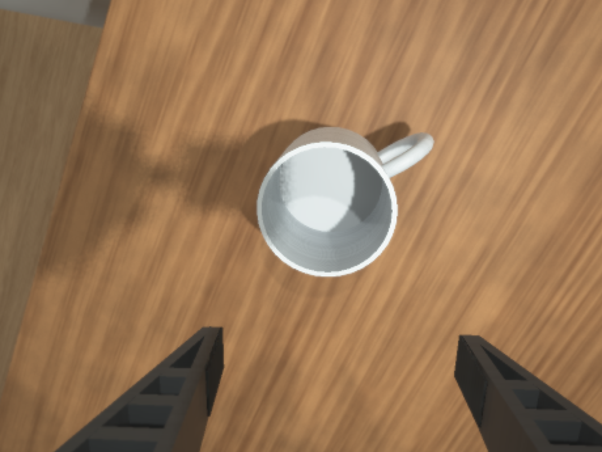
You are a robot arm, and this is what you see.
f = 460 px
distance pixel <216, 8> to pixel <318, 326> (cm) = 27
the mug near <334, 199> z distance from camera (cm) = 37
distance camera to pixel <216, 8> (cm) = 34
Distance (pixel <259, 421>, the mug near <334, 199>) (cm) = 23
